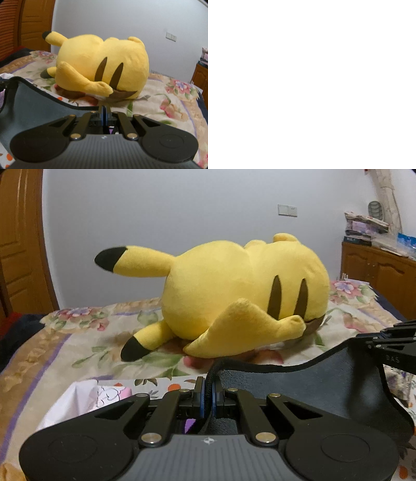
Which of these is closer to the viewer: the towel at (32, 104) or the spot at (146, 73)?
The towel at (32, 104)
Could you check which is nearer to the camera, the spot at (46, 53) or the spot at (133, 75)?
The spot at (133, 75)
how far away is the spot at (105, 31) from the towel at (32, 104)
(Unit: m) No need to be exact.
1.36 metres
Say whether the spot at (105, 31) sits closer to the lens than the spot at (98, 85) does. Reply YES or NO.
NO
